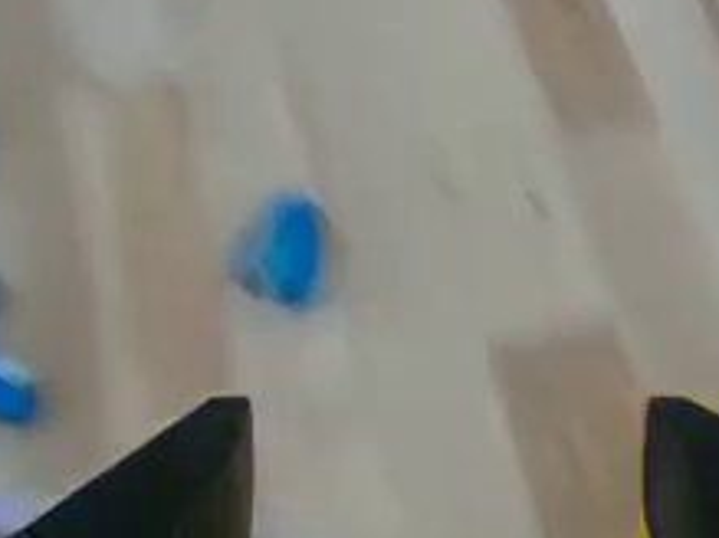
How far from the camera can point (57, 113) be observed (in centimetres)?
42.7

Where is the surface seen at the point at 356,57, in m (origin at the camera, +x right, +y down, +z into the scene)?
(-0.002, -0.086, 0.432)

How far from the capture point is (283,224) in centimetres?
38.5

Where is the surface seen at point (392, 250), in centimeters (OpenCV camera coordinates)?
(1.2, -0.7, 39.5)

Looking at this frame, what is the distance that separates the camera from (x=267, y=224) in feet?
1.27

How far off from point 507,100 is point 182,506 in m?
0.36

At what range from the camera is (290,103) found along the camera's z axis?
42.4 centimetres

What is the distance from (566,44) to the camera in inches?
16.90

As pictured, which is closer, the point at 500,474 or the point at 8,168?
the point at 500,474

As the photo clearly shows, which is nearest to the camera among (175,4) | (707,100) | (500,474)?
(500,474)

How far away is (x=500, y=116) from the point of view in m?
0.42

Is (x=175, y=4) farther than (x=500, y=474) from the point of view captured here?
Yes

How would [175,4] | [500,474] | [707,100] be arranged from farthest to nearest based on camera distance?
[175,4]
[707,100]
[500,474]

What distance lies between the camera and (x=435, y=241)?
39.6cm

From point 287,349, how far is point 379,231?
0.06 m

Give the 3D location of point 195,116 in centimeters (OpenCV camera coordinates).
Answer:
(-6.6, -6.1, 42.4)

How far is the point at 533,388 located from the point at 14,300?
0.19 metres

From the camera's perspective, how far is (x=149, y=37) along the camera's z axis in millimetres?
441

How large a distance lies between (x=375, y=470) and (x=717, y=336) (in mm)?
130

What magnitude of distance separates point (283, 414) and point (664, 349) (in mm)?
136

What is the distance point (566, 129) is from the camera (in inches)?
16.27
